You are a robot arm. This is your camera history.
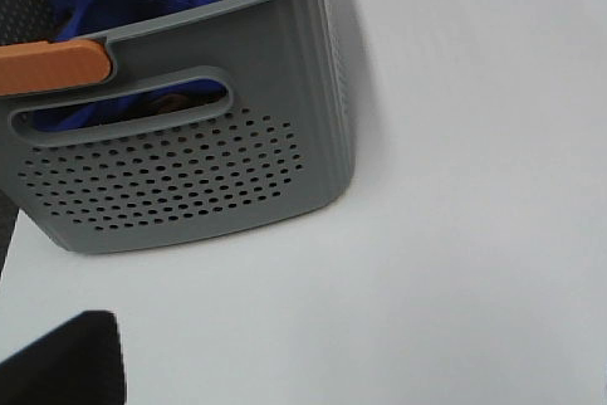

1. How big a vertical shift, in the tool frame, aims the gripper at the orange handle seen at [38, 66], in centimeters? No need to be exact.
In the end effector frame, the vertical misalignment between the approach axis and the orange handle seen at [38, 66] is 2 cm up.
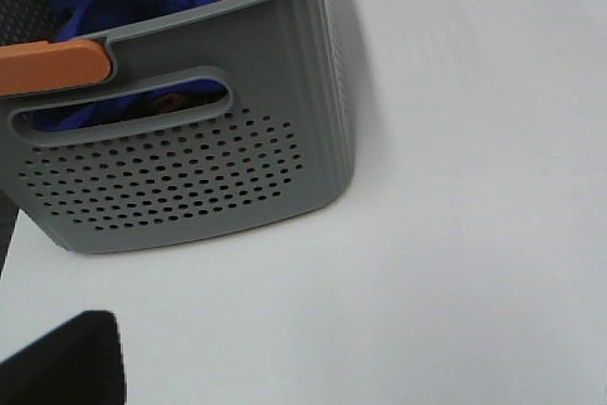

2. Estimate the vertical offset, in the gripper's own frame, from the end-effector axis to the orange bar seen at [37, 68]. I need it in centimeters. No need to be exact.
In the tool frame, the orange bar seen at [37, 68]'s up/down displacement from the approach line is 2 cm up.
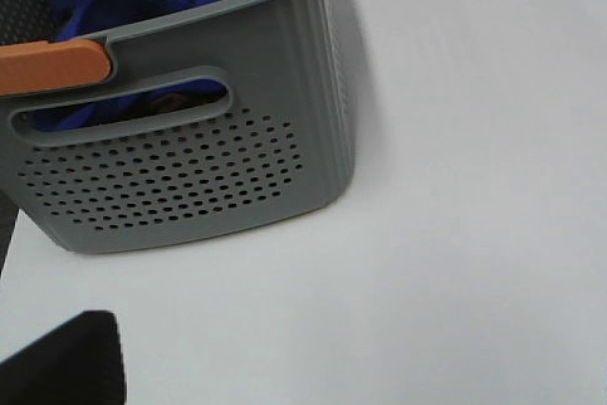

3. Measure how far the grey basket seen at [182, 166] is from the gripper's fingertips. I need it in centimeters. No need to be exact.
Measured from the fingertips, the grey basket seen at [182, 166] is 29 cm away.
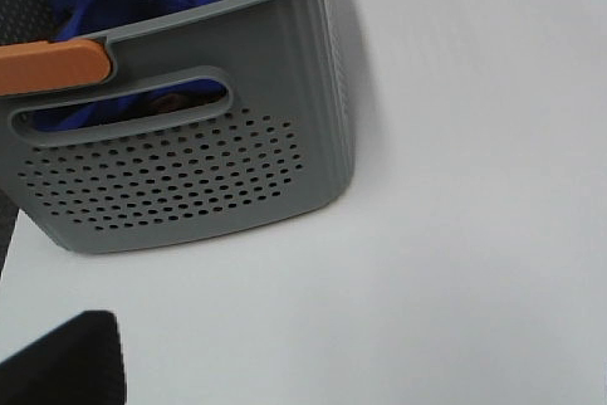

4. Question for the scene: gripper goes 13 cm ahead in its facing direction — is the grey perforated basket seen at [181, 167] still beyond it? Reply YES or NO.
YES
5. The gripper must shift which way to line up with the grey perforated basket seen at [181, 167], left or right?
The lateral correction needed for the grey perforated basket seen at [181, 167] is to the left.
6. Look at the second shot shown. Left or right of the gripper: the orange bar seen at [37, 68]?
For alignment with the orange bar seen at [37, 68], the direction of travel is left.
